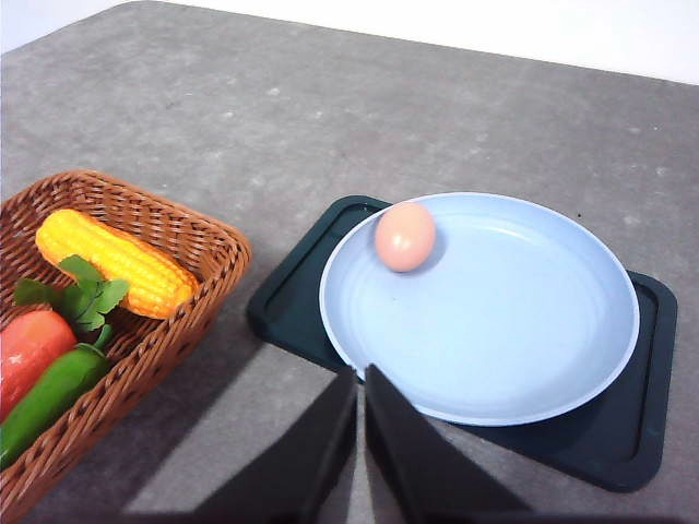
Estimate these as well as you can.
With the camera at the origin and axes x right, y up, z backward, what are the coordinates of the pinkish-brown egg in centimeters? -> (3.2, 1.6, -34.4)
